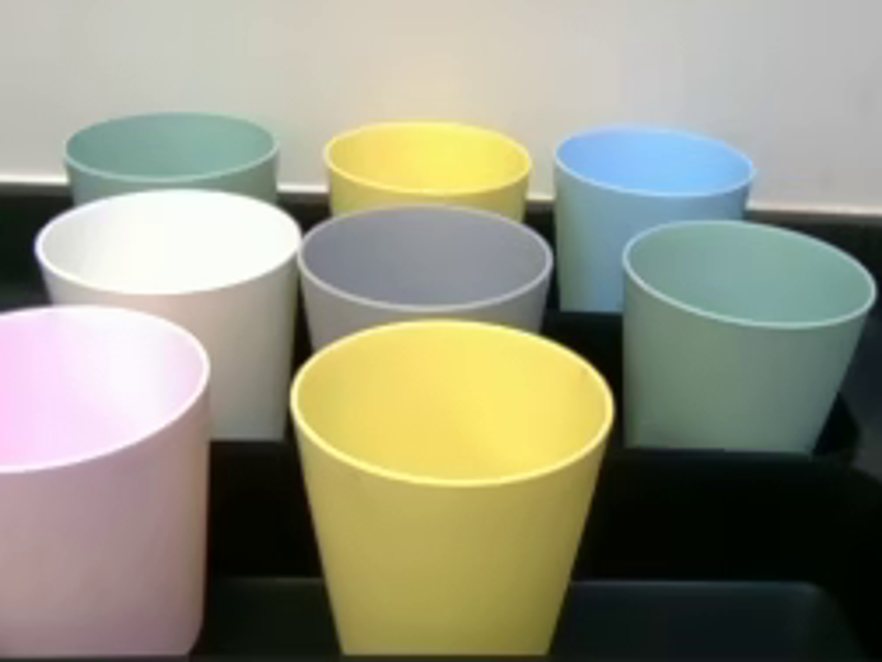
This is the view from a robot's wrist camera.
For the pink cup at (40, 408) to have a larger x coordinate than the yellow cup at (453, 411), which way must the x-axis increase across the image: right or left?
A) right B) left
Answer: B)
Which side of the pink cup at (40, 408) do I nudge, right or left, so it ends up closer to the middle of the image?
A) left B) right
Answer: A)
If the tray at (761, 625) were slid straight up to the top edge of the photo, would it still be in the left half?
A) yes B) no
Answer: B)
